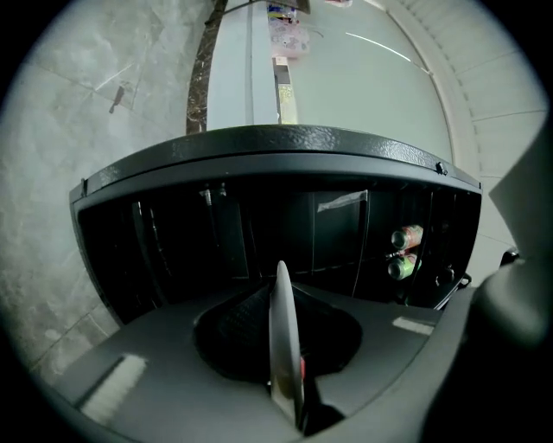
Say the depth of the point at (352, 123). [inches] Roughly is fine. 24 inches, roughly.
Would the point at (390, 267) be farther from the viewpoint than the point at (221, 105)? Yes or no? No.
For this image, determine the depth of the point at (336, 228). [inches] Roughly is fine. The depth is 16 inches.
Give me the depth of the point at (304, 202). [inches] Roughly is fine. Roughly 15 inches.
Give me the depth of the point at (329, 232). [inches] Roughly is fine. I'd say 16 inches.
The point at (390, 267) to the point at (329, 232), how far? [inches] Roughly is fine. About 9 inches.
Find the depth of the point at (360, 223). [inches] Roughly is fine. Close to 16 inches.
